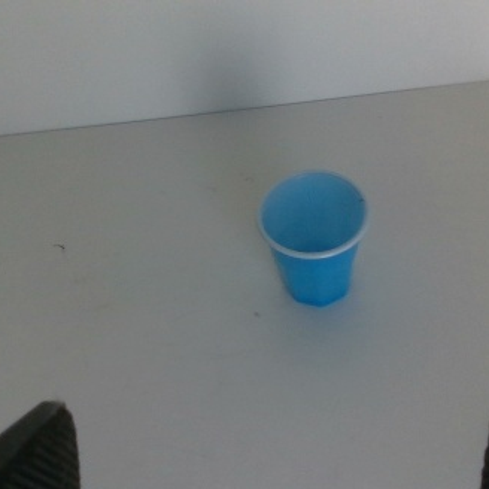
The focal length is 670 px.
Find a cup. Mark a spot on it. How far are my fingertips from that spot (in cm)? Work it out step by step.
Where the fingertips would meet: at (277, 453), depth: about 11.9 cm
Cup: at (313, 209), depth: about 45.1 cm
Ahead = object depth - fingertip depth = 45.1 - 11.9 = 33.2 cm
Right of the fingertips: about 4.5 cm
Down from the fingertips: about -7.4 cm
Distance = sqrt(ahead^2 + right^2 + down^2) = sqrt(33.2^2 + 4.5^2 + (-7.4)^2) = 34.3 cm
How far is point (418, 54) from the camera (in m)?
0.559
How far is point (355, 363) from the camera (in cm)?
44.2
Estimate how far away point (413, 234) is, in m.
0.496
